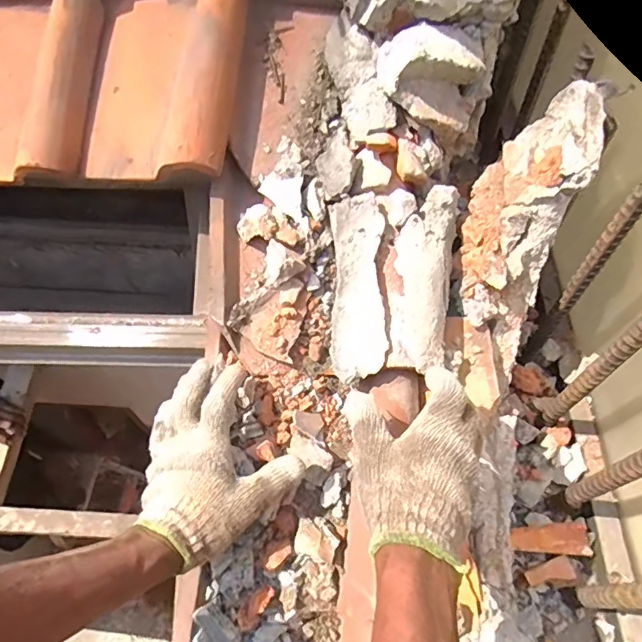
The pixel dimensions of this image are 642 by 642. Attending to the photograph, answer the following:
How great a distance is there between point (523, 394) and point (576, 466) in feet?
0.35

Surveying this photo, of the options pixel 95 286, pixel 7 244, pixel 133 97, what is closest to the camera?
pixel 133 97

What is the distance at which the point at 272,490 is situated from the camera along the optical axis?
0.44m

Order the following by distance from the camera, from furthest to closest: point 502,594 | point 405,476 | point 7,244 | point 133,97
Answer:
1. point 7,244
2. point 133,97
3. point 502,594
4. point 405,476

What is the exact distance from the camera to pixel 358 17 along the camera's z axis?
1.700 ft

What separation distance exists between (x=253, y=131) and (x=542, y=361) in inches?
19.78

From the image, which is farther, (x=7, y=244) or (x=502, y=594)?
(x=7, y=244)

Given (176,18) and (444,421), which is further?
(176,18)

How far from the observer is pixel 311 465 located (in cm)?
47.7

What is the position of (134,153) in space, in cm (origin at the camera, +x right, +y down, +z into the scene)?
(-20.5, -18.5, 54.5)

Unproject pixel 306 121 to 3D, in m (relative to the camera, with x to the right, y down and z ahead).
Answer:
(-0.016, -0.228, 0.565)

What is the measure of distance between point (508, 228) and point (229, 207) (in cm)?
29.9

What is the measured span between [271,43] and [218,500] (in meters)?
0.51

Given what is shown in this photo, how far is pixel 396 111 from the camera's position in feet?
1.74

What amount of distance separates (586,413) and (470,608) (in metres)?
0.33

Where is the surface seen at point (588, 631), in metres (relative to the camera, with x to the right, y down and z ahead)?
(0.313, 0.363, 0.578)

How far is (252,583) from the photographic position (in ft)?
1.52

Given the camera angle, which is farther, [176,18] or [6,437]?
[6,437]

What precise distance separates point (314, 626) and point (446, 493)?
0.23 m

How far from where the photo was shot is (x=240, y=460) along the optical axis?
0.47 m

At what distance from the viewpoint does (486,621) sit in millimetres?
483

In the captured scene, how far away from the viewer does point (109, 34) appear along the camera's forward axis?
589 mm

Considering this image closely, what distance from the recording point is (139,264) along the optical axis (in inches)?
53.98
